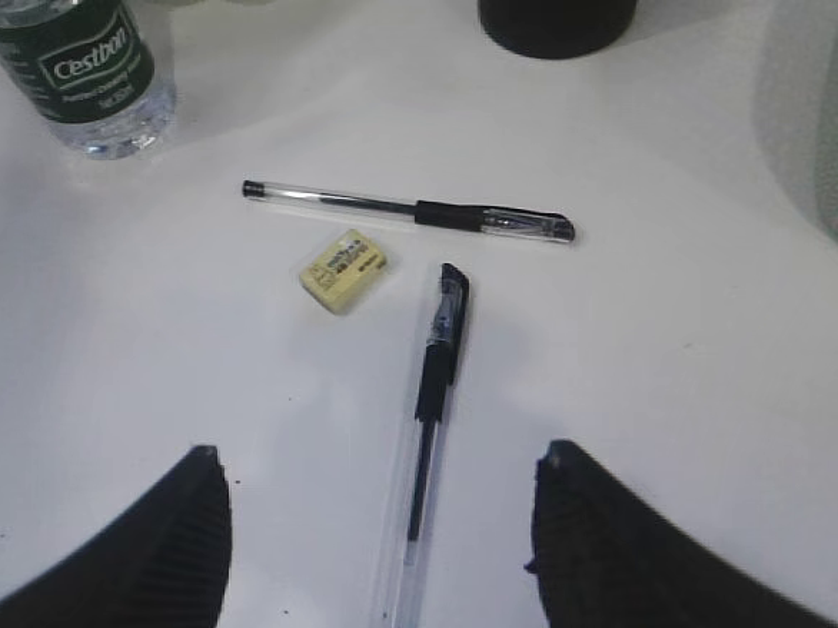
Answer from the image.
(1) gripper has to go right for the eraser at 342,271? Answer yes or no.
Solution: No
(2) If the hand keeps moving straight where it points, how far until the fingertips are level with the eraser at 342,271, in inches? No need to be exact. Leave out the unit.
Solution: 7
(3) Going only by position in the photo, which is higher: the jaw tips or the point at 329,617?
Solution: The jaw tips
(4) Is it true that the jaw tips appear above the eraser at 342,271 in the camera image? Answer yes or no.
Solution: No
